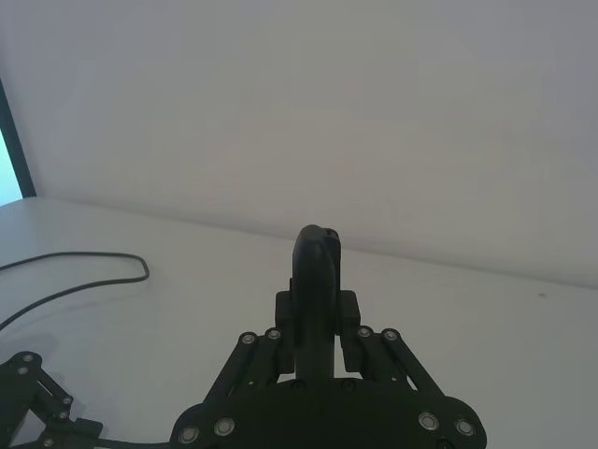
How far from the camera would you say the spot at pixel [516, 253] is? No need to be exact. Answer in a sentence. From the viewpoint of this photo, the spot at pixel [516, 253] is 483 mm away.
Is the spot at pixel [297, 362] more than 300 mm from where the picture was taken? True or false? False
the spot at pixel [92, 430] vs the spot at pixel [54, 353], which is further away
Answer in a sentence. Comparing how far the spot at pixel [92, 430] and the spot at pixel [54, 353] are from the camera, the farther is the spot at pixel [54, 353].
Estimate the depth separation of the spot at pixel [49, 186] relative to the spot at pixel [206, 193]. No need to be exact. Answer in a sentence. Relative to the camera, the spot at pixel [49, 186] is deeper than the spot at pixel [206, 193] by 99 mm.
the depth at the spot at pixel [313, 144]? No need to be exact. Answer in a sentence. The distance from the camera to the spot at pixel [313, 144] is 506 mm.
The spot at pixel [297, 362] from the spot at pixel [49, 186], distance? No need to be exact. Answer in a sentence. The 3D distance between the spot at pixel [297, 362] and the spot at pixel [49, 186] comes to 727 mm.
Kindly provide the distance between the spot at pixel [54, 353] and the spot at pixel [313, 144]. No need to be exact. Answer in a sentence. The Euclidean distance from the spot at pixel [54, 353] to the spot at pixel [313, 144] measures 375 mm.
